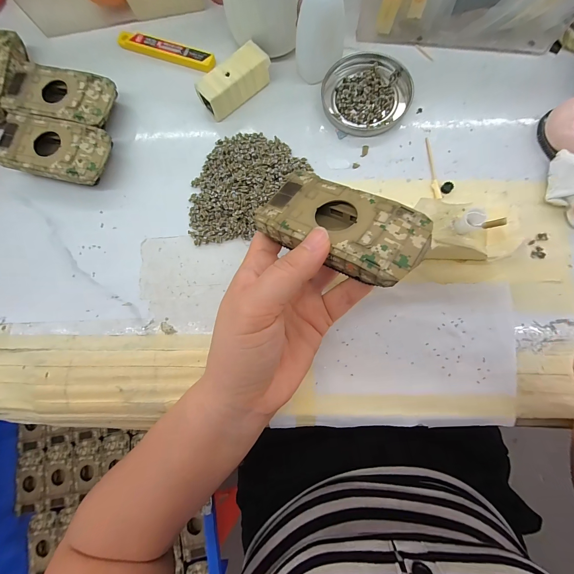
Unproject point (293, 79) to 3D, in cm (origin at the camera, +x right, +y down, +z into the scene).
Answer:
(0.6, -19.8, 26.7)

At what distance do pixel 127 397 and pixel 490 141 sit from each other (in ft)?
1.23

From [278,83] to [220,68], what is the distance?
0.06 metres

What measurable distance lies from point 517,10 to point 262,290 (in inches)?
12.61

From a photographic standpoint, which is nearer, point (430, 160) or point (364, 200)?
point (364, 200)

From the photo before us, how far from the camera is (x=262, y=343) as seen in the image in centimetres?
14.0

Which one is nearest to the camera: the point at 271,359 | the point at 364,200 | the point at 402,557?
the point at 271,359

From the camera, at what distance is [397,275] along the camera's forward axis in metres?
0.14

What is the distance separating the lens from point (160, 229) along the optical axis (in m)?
0.25

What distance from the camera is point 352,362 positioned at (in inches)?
8.70

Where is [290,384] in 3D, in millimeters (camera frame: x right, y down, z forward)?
(2, 60, 171)

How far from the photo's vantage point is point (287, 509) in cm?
28.9

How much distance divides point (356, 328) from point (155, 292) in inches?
6.80

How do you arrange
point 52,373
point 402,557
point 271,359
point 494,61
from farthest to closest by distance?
point 494,61
point 52,373
point 402,557
point 271,359

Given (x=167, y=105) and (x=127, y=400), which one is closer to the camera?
(x=127, y=400)

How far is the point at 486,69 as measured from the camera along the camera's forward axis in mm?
260

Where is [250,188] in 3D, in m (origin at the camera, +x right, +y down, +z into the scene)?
(-0.032, -0.087, 0.244)

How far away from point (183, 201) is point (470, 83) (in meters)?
0.29

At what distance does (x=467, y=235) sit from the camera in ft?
0.66

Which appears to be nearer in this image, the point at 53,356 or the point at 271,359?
the point at 271,359

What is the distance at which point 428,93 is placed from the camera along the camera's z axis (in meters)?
0.25

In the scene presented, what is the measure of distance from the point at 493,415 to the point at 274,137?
0.952 ft

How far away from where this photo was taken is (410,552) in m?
0.19
